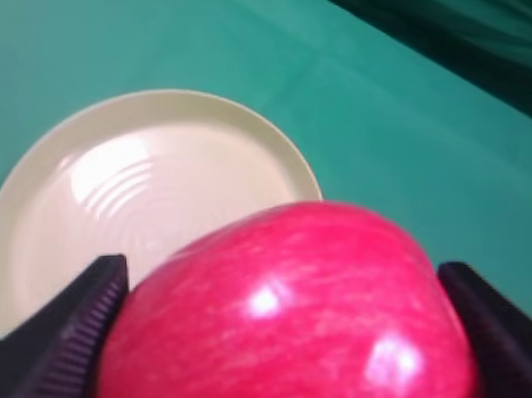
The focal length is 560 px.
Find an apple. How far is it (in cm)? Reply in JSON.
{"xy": [308, 314], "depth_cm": 8.3}
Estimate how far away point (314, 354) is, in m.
0.08
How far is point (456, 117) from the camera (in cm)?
38.1
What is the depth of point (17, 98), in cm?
37.1
